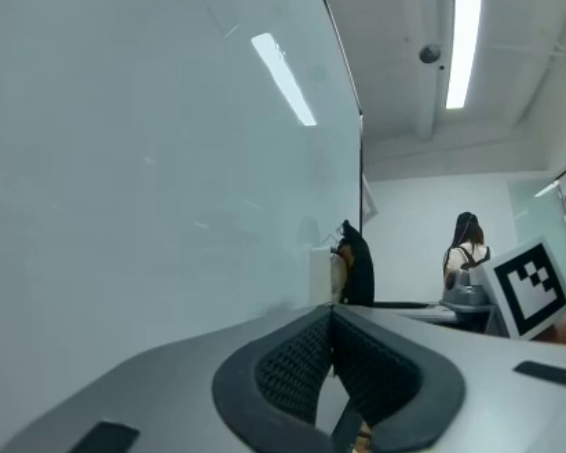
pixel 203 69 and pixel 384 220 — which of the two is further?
pixel 384 220

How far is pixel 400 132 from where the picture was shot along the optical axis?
300.3 cm

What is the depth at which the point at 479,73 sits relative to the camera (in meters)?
1.512

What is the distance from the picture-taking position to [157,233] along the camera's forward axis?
0.101 m

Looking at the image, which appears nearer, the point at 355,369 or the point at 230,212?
the point at 355,369

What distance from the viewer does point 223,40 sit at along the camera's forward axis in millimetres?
121

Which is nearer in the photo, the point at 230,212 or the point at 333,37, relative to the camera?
the point at 230,212

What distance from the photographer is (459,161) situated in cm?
239.4

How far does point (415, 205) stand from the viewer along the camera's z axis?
262.2 centimetres

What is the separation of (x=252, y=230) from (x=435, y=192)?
10.768ft

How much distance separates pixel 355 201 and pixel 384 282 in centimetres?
248.8

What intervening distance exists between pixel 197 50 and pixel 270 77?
0.091 meters

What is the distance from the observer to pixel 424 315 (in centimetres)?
12.4

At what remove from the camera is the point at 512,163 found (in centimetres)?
188.2

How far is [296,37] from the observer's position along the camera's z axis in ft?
0.727

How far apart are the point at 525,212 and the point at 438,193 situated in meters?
1.371

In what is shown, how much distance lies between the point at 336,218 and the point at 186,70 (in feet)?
1.083

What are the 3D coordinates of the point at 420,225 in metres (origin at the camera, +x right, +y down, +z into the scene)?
(1.921, 0.002, 2.506)

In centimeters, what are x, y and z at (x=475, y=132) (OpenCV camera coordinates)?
(313.8, -157.7, 230.9)

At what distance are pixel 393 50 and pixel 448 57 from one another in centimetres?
69.5

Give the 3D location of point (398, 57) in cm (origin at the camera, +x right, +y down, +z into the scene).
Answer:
(126.1, -202.4, 174.2)

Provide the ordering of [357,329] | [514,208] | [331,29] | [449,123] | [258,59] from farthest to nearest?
1. [449,123]
2. [514,208]
3. [331,29]
4. [258,59]
5. [357,329]

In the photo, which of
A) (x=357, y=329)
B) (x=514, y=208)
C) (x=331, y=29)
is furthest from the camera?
(x=514, y=208)
